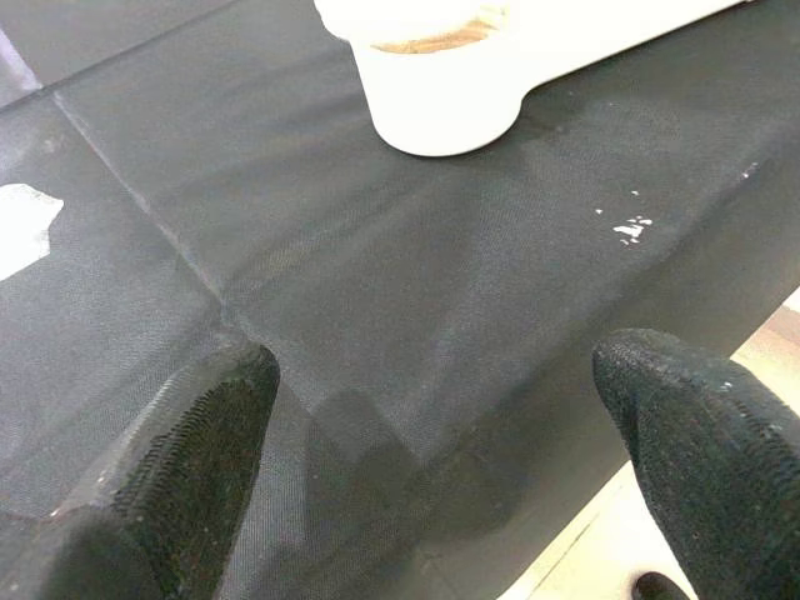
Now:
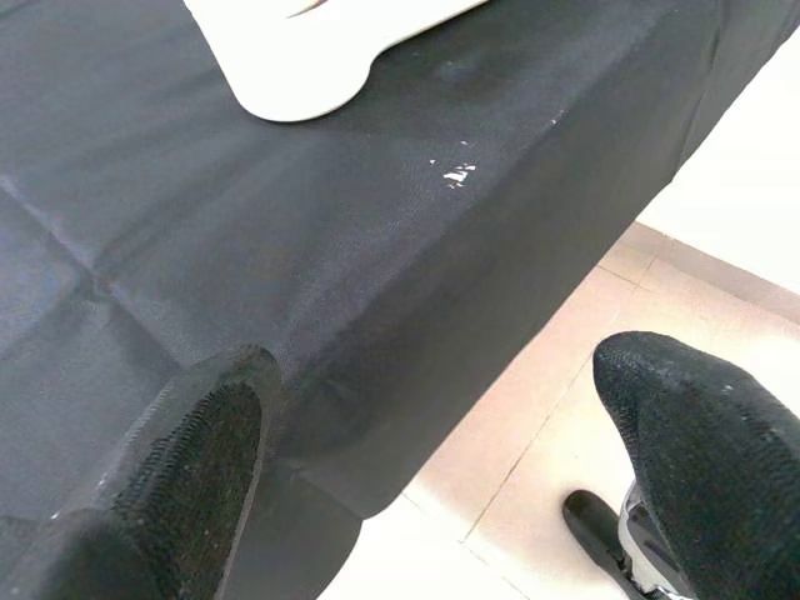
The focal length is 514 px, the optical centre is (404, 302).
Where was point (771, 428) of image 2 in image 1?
on the gripper
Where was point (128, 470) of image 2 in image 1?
on the gripper
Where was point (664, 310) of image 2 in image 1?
hidden
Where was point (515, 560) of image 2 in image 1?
out of view
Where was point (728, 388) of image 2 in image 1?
on the gripper
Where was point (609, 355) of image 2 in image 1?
on the gripper
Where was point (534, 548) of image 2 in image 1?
out of view
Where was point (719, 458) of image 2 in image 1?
on the gripper
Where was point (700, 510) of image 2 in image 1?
on the gripper
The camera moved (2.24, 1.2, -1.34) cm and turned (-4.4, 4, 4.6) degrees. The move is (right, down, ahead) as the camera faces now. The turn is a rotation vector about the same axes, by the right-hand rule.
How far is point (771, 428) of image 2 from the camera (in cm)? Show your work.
In image 1: it moves with the camera, so can't triangulate
Depth by eye ≈ 6.2 cm
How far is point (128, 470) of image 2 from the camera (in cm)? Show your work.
In image 1: it moves with the camera, so can't triangulate
Depth by eye ≈ 6.1 cm
